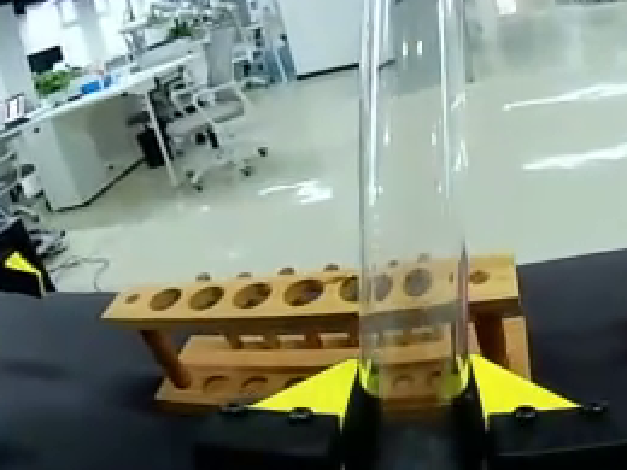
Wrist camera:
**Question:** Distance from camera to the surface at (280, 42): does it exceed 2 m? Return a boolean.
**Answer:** true

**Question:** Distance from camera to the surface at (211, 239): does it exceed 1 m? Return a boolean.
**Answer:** true

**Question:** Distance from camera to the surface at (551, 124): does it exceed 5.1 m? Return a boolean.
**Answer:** false

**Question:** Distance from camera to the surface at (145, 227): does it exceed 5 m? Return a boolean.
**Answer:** false

